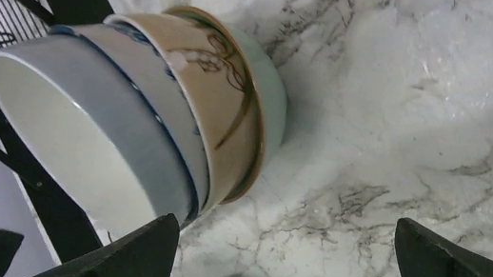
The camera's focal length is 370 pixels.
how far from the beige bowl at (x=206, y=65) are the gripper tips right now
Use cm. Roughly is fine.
9 cm
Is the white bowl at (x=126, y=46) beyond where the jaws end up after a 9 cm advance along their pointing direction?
No
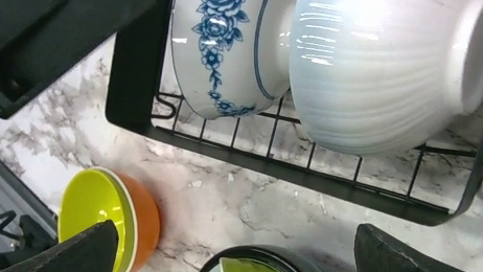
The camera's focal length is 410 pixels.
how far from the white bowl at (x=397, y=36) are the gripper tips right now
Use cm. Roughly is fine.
11 cm
